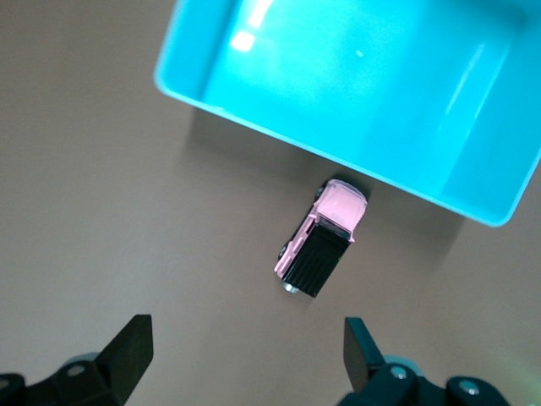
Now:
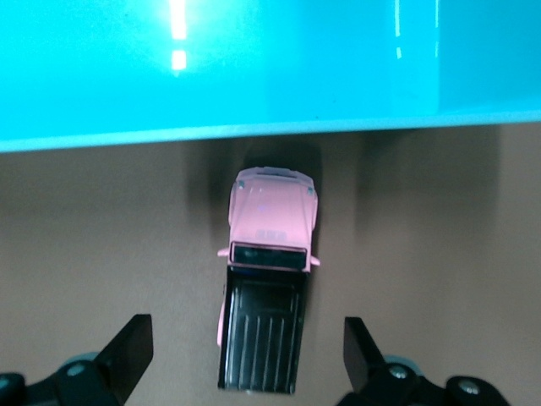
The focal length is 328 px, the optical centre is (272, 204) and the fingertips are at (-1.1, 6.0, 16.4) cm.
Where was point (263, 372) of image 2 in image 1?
[306, 281]
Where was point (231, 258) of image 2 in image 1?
[317, 220]
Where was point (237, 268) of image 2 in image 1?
[319, 226]
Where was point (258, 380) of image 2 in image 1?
[302, 284]
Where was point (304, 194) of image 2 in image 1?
[361, 205]
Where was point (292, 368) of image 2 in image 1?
[320, 285]
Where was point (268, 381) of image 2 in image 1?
[306, 286]
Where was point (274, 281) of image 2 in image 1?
[334, 239]
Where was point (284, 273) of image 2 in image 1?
[340, 238]
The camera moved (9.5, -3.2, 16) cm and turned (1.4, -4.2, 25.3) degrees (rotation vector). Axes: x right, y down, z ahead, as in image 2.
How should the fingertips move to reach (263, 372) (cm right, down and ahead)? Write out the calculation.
In image 1: (306, 281)
Lens distortion: small
Without the rotation = (306, 281) rotated by (-1.4, 4.2, -25.3) degrees = (362, 263)
Shift in y = 263 - 372 = -109 px
Pixels from centre = 263 - 204 = 59 px
Depth = (focal length × move down - pixels from centre × move ahead) / shift = (328 × (-3.2) - 59 × 16) / (-109) = (-1049.6 - 944) / (-109) = -1993.6 / (-109) = 18.3 cm
Right of the camera = (x - centre x) × depth / focal length = (263 - 272) × 18.3 / 328 = -0.5 cm
Down from the camera = (y - centre y) × depth / focal length = (372 - 204) × 18.3 / 328 = 9.4 cm
Offset = (right, down, depth) - fingertips = (-0.5, 9.4, 18.3) - (-1.1, 6.0, 16.4) = (0.6, 3.4, 1.9) cm
Between the fingers? no
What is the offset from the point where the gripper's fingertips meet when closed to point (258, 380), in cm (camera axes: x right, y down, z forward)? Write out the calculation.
In image 1: (302, 284)
Lens distortion: small
Without the rotation = (302, 284) rotated by (-1.4, 4.2, -25.3) degrees = (360, 267)
Shift in y = 267 - 380 = -113 px
Pixels from centre = 267 - 204 = 63 px
Depth = (focal length × move down - pixels from centre × move ahead) / shift = (328 × (-3.2) - 63 × 16) / (-113) = (-1049.6 - 1008) / (-113) = -2057.6 / (-113) = 18.2 cm
Right of the camera = (x - centre x) × depth / focal length = (258 - 272) × 18.2 / 328 = -0.8 cm
Down from the camera = (y - centre y) × depth / focal length = (380 - 204) × 18.2 / 328 = 9.8 cm
Offset = (right, down, depth) - fingertips = (-0.8, 9.8, 18.2) - (-1.1, 6.0, 16.4) = (0.3, 3.8, 1.8) cm
Between the fingers? no
